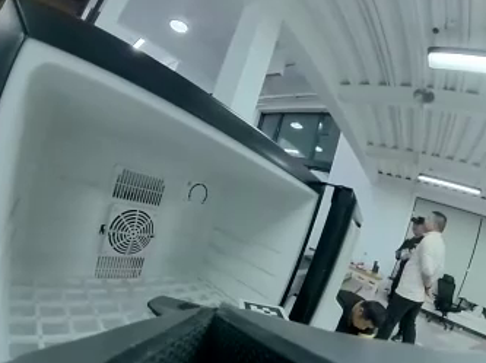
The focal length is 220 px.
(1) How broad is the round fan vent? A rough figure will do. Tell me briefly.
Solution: For the round fan vent, the width is 8 cm.
